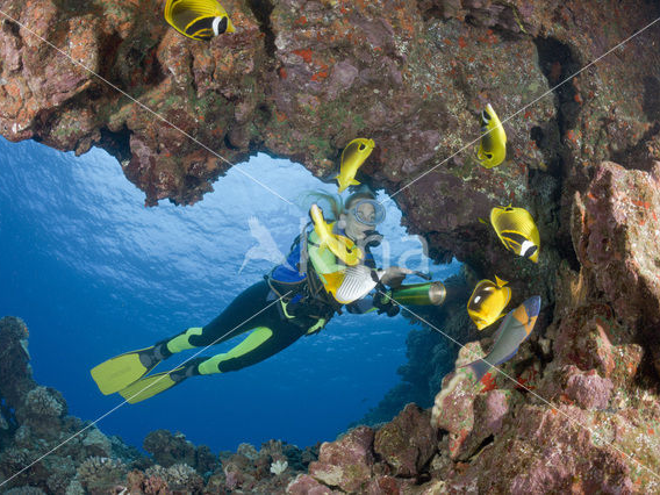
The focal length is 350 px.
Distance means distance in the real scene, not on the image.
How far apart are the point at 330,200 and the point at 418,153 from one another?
1.60 metres

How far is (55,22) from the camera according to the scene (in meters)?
3.47

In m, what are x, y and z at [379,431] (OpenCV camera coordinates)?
(0.50, 1.87, 3.56)

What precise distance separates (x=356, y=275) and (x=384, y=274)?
0.74 metres

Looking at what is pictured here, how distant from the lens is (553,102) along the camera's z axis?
4.68 m

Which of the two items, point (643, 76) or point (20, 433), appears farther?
point (20, 433)

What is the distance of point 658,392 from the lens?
229 cm

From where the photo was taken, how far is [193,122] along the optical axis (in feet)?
14.3

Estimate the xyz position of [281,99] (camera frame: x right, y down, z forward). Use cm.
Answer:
(-65, -200, 475)

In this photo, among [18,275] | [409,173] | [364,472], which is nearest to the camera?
[364,472]

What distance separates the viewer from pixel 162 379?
6.17m

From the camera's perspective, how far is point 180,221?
2721 cm

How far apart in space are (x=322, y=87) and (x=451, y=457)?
4249mm

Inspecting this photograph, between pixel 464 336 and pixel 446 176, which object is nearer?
pixel 446 176

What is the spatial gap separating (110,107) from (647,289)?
541 cm

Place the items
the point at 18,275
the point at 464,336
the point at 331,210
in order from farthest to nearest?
1. the point at 18,275
2. the point at 464,336
3. the point at 331,210

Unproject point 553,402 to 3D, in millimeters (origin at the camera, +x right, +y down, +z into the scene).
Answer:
(1513, 1048, 2350)

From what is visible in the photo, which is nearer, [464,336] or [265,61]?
[265,61]

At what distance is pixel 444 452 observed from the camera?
3.08 meters

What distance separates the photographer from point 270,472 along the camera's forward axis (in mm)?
5040

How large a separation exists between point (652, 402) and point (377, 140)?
3.96m

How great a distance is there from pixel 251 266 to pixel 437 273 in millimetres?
14871

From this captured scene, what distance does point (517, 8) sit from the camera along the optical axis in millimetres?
4273
